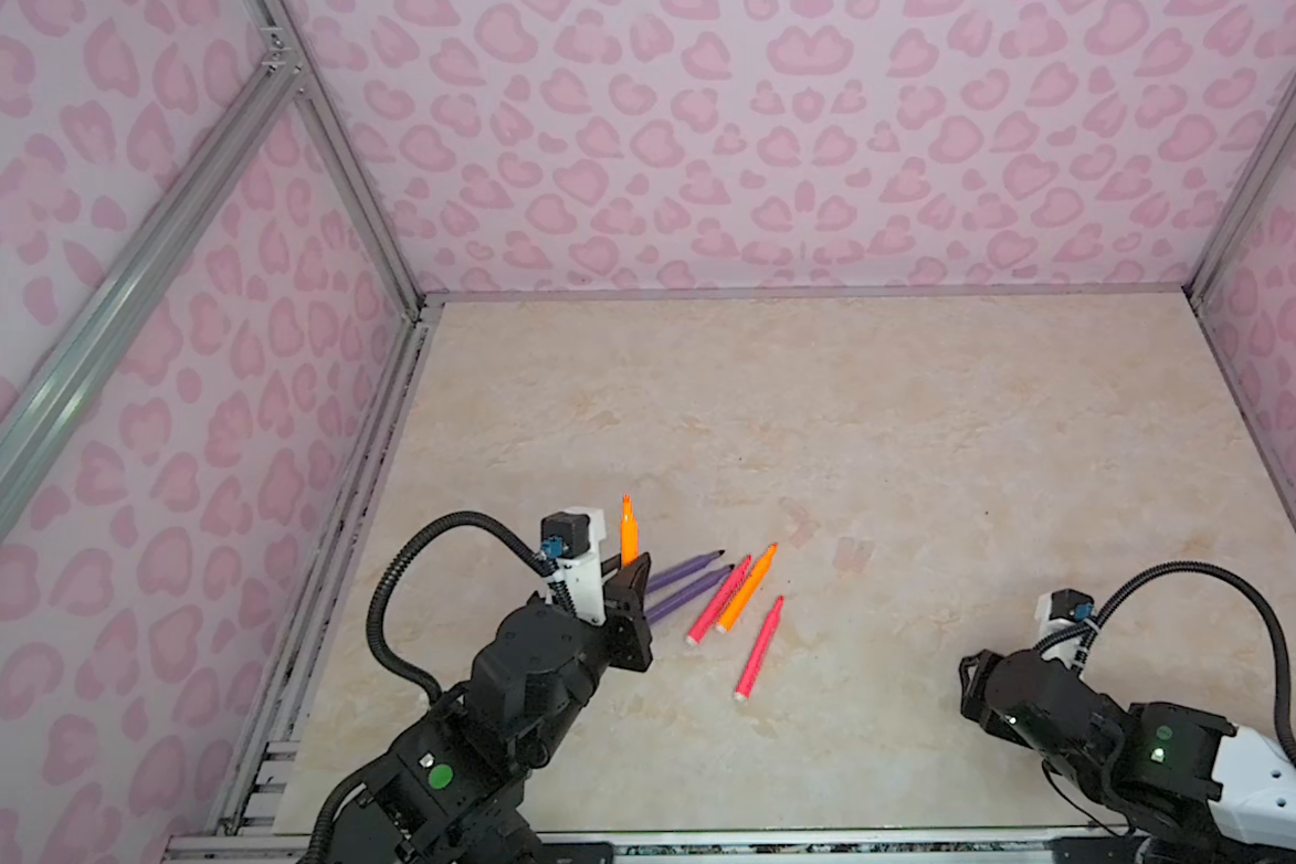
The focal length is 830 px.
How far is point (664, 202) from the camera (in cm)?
114.4
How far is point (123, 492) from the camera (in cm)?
74.2
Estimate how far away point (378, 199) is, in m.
1.12
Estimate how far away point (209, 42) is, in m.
0.84
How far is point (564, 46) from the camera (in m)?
0.97
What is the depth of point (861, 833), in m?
0.77
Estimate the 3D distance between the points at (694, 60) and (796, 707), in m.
0.74
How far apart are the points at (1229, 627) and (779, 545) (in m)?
0.50
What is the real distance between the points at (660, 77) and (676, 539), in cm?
55.7
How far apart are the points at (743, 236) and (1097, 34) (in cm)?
51.7
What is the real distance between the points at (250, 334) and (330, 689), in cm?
39.4
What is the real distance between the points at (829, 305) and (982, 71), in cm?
38.6
